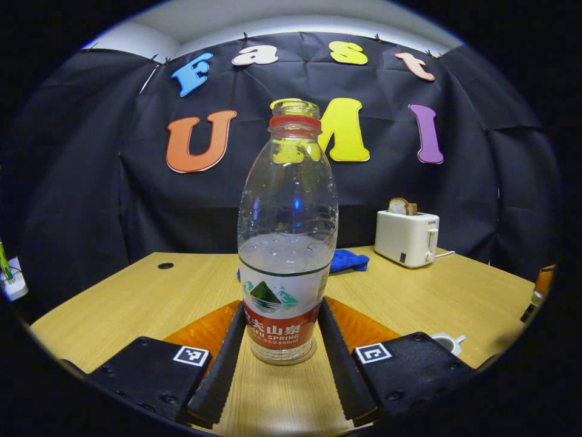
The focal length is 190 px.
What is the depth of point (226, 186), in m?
0.610
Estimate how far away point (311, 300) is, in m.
0.101
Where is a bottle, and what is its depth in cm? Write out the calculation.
Position in the image: (288, 243)
Edge pixels: (237, 231), (337, 231)
Size in pixels = 337 − 237 = 100 px
True size ≈ 5.1 cm
Distance = focal length × true size / size in pixels = 190 × 5.1 / 100 = 9.7 cm
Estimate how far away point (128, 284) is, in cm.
32.9
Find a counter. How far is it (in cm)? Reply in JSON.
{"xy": [151, 297], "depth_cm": 30.0}
